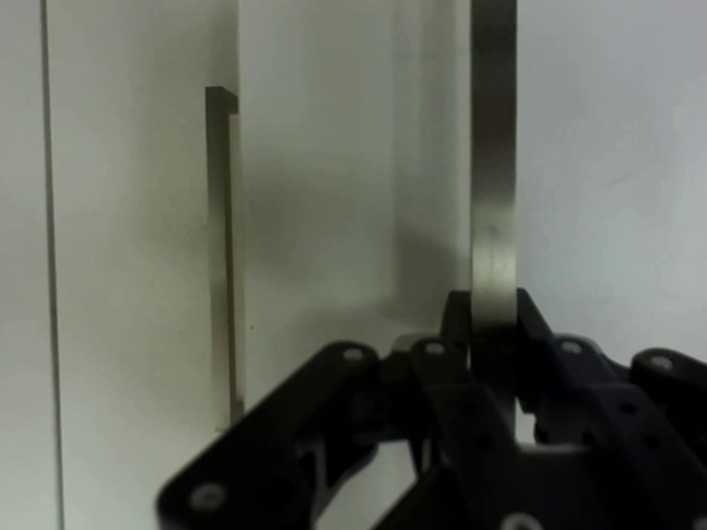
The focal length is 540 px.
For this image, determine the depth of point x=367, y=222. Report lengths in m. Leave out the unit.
0.192
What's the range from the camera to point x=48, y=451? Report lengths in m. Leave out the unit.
0.452
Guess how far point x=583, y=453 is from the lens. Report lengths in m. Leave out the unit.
0.093
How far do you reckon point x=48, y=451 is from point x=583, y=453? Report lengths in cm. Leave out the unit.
47.4
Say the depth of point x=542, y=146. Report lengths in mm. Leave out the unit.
197
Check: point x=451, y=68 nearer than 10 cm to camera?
nope
